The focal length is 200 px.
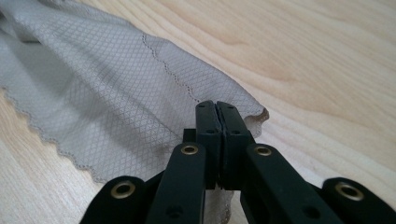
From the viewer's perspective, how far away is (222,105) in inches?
3.87

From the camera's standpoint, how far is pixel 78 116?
11.3 centimetres

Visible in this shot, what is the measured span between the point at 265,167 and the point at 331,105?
12.0cm

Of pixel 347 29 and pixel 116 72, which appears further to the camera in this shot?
pixel 347 29

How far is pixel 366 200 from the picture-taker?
0.174 feet

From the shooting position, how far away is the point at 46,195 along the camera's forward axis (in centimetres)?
11.2

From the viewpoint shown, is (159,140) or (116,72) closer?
(159,140)

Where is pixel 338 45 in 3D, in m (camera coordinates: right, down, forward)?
(0.125, -0.059, 0.179)

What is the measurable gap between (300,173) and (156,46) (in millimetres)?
127

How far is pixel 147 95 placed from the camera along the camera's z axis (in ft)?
0.396

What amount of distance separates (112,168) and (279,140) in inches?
4.03

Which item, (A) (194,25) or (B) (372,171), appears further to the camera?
(A) (194,25)

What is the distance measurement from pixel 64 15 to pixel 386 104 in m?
0.247

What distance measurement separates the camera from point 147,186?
0.061m

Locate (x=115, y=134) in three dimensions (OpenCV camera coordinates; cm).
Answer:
(-4.3, 1.2, 10.7)

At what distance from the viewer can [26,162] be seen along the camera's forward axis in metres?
0.118

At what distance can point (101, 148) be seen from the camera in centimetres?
10.3

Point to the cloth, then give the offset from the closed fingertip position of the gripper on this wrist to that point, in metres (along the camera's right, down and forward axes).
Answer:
(93,93), offset (-0.068, -0.017, 0.003)
